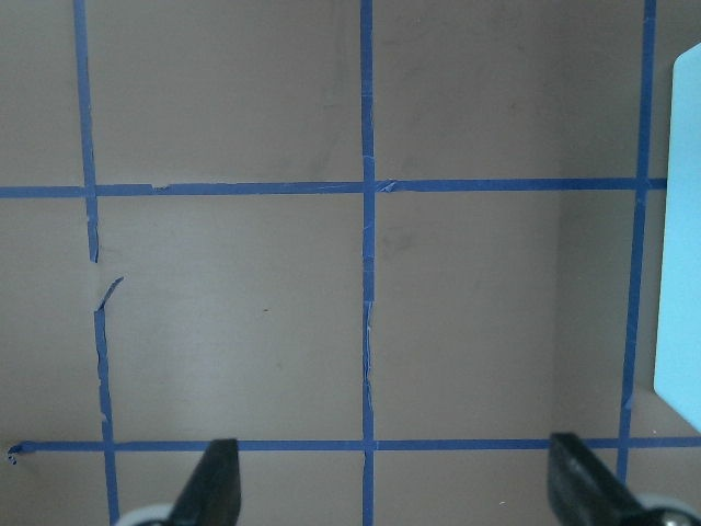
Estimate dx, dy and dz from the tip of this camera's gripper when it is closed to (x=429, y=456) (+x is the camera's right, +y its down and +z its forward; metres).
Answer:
(0.058, 0.126, 0.318)

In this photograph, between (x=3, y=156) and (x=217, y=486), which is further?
(x=3, y=156)

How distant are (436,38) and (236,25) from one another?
0.169 metres

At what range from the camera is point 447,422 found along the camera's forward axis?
473mm

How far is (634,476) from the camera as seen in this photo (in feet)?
1.567

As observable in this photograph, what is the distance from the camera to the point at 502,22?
423mm

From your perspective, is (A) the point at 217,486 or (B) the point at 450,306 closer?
(A) the point at 217,486

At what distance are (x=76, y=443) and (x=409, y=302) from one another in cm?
34.3

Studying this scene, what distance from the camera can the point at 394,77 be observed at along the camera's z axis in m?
0.430

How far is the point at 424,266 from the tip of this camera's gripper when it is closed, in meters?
0.302

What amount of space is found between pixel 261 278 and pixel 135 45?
0.225 meters

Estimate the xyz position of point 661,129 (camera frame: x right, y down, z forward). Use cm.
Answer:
(26.1, -11.2, 43.4)

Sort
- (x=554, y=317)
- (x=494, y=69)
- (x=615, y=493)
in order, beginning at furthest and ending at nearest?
(x=554, y=317) → (x=494, y=69) → (x=615, y=493)

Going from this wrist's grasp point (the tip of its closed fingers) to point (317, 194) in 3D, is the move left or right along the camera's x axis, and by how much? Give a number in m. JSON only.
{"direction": "left", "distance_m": 0.046}

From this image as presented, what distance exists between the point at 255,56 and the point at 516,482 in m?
0.455

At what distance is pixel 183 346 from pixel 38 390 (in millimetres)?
145

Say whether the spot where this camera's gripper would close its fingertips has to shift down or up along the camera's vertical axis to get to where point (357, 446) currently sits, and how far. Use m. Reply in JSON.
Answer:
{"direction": "down", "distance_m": 0.116}

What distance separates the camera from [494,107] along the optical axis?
0.433 metres

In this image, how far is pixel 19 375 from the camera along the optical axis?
470 millimetres

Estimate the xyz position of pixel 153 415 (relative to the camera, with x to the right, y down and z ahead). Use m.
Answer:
(-0.191, 0.147, 0.475)

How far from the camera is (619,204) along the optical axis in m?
0.443

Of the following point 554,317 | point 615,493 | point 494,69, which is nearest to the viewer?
point 615,493

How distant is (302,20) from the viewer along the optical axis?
42.5 cm

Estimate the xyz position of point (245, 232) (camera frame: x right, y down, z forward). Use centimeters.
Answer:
(-9.9, -2.4, 45.0)

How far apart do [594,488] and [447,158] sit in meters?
0.352

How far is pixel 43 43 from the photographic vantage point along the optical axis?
42.9 cm

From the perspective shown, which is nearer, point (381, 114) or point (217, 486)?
point (217, 486)
